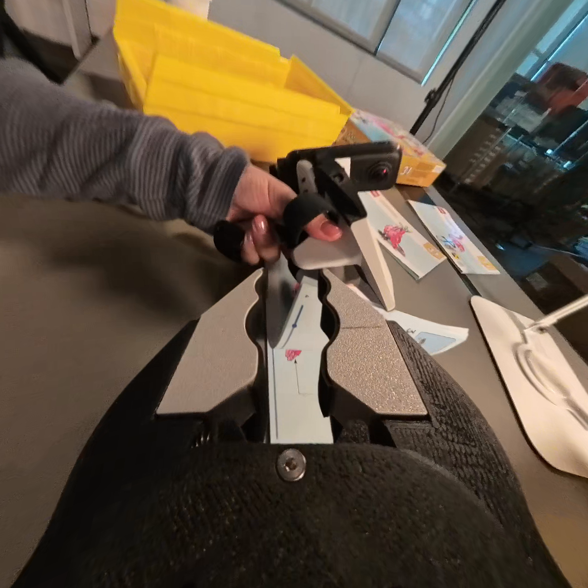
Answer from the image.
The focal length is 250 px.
- Estimate, in the real 3D scene, the distance from the colourful toy box at 421,165 to the brown table at 63,302. Round it.
- 66 centimeters
- What's the depth of the brown table at 63,302 in this frame? Round it.
- 17 centimeters
- Is pixel 518,118 nearer to the point the photo was taken from than the colourful toy box at 421,165?
- no
- Depth estimate for pixel 156,424, please. Round it.
- 6 centimeters
- Pixel 160,310 is how far from pixel 446,16? Round it.
- 387 centimeters
- Estimate how far from the lens pixel 219,493 is. Round it.
- 5 centimeters
- What is the distance between the camera and pixel 446,16? Round it.
- 242 centimeters
- Give the depth of pixel 360,112 relative to the camera. Round it.
- 57 centimeters
